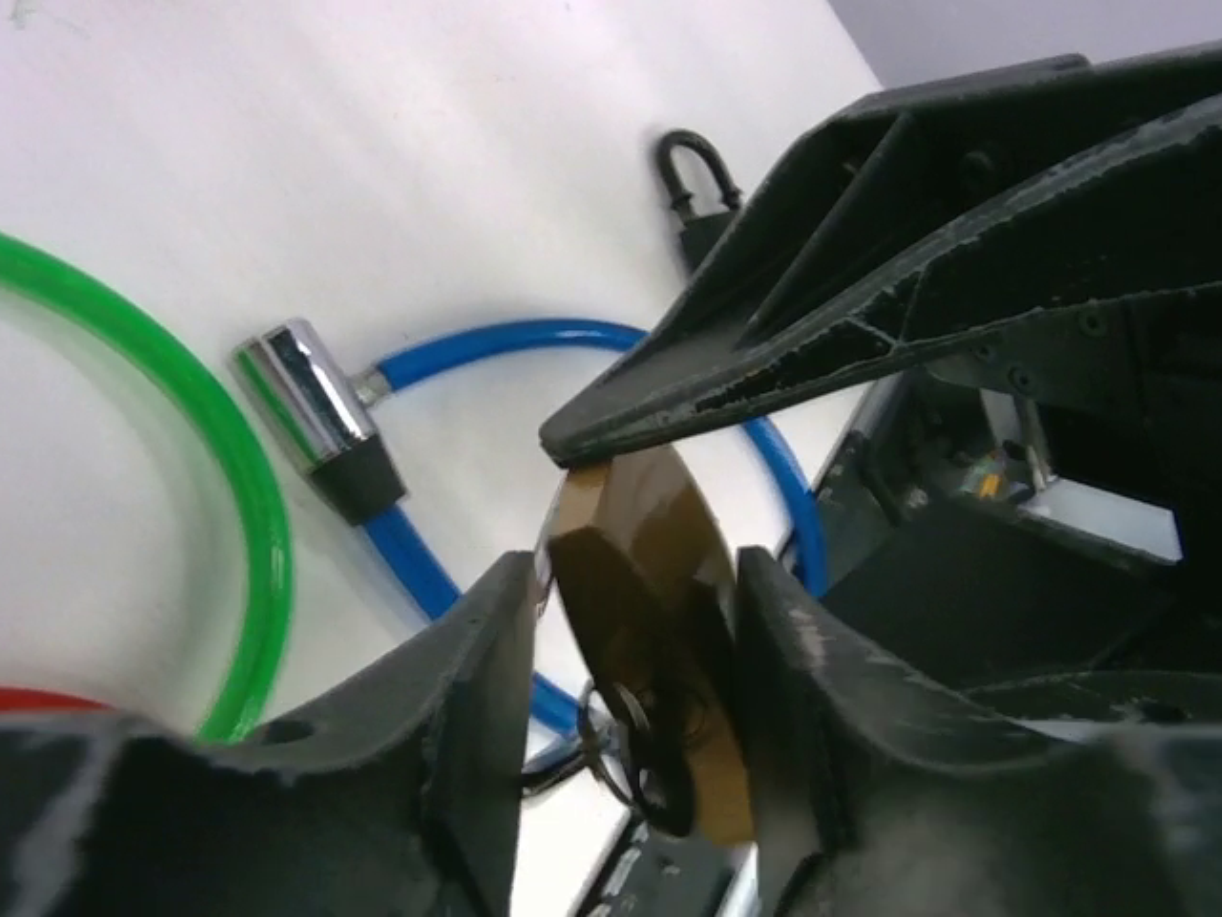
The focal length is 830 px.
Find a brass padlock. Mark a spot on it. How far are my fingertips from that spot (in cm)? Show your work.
Where the fingertips would meet: at (637, 564), depth ~ 14.9 cm
Brass padlock: at (638, 554), depth ~ 12.2 cm
Forward = object depth - fingertip depth = 12.2 - 14.9 = -2.7 cm
Right of the fingertips ~ 0.0 cm
Down from the fingertips ~ -0.5 cm
Straight-line distance = sqrt(forward**2 + right**2 + down**2) = sqrt((-2.7)**2 + 0.0**2 + (-0.5)**2) = 2.7 cm
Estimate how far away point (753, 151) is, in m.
0.473
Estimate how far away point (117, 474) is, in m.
0.215
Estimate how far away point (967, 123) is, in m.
0.123
